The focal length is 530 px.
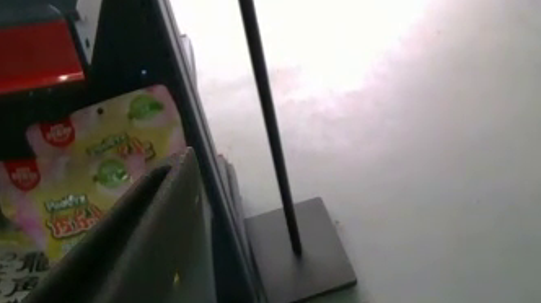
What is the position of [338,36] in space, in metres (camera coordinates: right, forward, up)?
(0.268, 2.091, 0.445)

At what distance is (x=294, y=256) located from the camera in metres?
1.35

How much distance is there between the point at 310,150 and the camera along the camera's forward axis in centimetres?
167.3

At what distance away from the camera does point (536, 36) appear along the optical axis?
6.500 feet

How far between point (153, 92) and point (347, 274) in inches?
30.38

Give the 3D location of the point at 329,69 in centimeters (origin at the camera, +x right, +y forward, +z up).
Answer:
(22.0, 195.0, 29.7)

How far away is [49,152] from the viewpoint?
2.268 ft

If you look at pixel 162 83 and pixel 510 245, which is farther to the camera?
pixel 510 245

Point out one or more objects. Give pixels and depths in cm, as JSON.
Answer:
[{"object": "floor", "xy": [492, 57], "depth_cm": 190.8}]

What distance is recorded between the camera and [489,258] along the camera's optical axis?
1311 millimetres

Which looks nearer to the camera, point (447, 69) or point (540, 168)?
point (540, 168)

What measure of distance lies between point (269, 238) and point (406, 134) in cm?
59.1

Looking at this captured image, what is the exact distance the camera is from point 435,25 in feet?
6.83

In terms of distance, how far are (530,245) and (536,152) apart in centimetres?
37.3

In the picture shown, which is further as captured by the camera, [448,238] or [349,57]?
[349,57]

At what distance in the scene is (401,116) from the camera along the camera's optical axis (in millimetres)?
1738

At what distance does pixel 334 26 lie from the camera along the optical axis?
2137 mm

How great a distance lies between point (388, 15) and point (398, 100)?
0.52m
